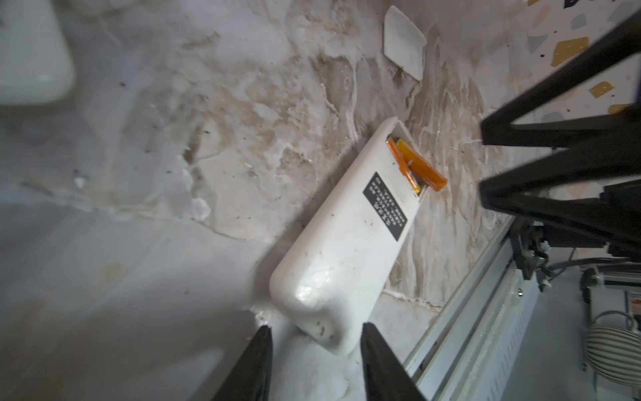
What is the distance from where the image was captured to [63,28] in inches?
2.90

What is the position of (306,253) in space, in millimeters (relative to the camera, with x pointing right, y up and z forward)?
(-4, -17, 98)

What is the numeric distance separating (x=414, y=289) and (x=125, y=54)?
198 mm

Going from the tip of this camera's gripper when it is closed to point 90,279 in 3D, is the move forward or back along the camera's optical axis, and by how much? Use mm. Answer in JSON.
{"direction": "back", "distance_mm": 22}

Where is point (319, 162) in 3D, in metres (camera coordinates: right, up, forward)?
(0.002, 0.025, 0.128)

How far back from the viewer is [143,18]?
3.39 inches

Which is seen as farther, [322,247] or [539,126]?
[539,126]

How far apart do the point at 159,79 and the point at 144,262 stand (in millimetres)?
65

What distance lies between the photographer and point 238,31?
0.351ft

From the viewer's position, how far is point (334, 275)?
102 mm

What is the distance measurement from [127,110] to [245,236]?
0.061 metres

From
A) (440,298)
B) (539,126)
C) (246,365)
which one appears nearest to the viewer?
(246,365)

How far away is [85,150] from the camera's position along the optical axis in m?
0.074

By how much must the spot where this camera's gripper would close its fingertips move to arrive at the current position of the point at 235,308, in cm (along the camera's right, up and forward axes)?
(-3.3, 1.2, 0.2)

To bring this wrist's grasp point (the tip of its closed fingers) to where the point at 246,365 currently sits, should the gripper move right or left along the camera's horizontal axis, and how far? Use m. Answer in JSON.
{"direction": "left", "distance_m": 0.021}

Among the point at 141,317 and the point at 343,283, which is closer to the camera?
the point at 141,317

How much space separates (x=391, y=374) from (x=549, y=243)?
1.366ft

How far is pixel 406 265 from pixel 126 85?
0.582 feet

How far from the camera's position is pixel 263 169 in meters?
0.108

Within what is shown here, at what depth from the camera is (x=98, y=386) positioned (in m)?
0.071

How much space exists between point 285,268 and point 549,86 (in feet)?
0.495

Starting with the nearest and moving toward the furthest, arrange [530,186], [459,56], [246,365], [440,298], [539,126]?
[246,365] < [530,186] < [539,126] < [440,298] < [459,56]

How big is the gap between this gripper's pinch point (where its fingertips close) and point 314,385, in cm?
3.7

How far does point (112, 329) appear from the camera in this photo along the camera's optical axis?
74mm

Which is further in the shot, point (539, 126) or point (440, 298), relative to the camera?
point (440, 298)

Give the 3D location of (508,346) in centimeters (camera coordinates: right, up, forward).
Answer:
(21.7, -14.2, 25.3)

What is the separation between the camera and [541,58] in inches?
19.34
